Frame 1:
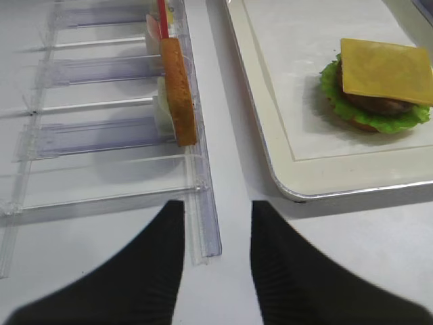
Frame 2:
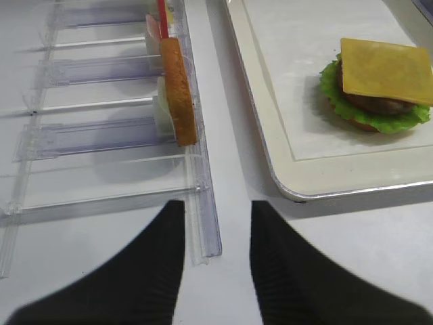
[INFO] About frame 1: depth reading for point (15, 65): 41.2 centimetres
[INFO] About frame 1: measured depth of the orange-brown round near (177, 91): 26.4 centimetres
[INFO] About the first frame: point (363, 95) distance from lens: 32.0 centimetres
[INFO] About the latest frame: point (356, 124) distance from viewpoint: 34.5 centimetres
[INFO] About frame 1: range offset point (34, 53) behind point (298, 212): 12.2 centimetres
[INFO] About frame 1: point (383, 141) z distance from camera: 34.5 centimetres
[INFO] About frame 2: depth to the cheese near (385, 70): 33.8 centimetres
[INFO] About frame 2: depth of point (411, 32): 44.3 centimetres
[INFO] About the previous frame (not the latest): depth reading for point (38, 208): 30.4 centimetres
